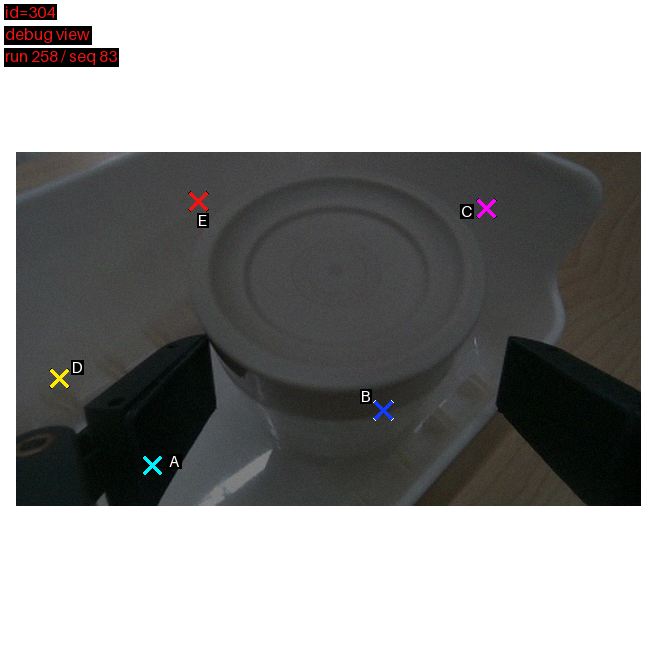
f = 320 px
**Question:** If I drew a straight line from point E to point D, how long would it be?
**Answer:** Straight line: 10.1cm.

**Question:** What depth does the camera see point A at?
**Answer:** About 6.5cm.

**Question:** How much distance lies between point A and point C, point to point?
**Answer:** 14.4cm or so.

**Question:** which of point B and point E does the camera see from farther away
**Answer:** It would be point E.

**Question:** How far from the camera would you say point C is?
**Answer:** 13.1cm.

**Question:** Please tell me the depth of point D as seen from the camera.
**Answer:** Its depth is about 14.2cm.

